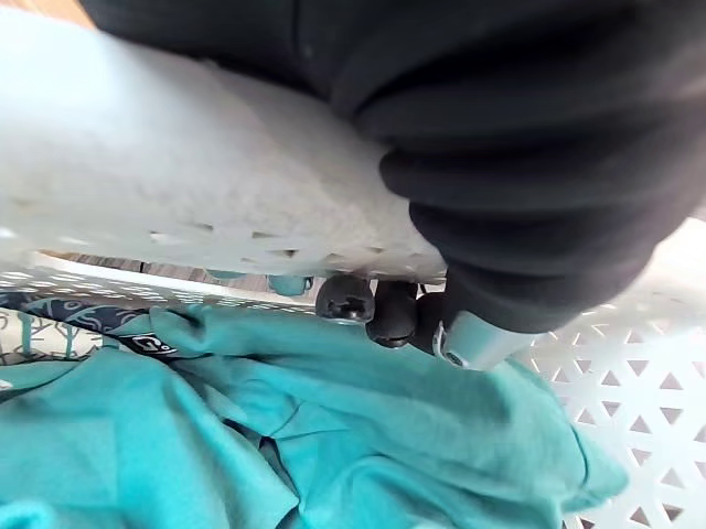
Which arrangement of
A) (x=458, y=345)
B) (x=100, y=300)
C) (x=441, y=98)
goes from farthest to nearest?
(x=100, y=300) > (x=458, y=345) > (x=441, y=98)

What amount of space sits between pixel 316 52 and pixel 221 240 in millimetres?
49

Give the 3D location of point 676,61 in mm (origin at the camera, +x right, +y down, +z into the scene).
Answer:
(35, -24, 36)

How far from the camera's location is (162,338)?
173mm

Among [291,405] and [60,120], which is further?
[291,405]

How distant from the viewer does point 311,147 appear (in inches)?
2.40

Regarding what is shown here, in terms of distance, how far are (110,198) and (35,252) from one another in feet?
0.23

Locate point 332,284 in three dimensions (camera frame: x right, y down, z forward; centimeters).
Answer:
(-0.9, 0.3, 10.8)

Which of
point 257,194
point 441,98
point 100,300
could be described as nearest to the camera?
point 441,98

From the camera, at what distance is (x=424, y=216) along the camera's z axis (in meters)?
0.07

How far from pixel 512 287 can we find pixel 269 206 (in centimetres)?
5.3

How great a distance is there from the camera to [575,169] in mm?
45

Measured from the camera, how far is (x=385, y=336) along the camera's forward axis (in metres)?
0.12

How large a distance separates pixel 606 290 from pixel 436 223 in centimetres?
3.6

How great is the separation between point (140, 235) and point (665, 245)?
14.2cm

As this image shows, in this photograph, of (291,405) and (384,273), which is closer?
(384,273)

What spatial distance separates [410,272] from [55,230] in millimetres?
92

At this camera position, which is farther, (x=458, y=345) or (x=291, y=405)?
(x=291, y=405)

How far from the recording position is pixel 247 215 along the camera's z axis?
0.07 metres

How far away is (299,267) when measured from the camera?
10.2cm

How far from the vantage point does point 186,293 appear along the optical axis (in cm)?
14.0

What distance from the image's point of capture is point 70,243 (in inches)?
3.17

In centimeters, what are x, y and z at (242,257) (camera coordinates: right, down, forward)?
(-3.3, -0.5, 9.1)
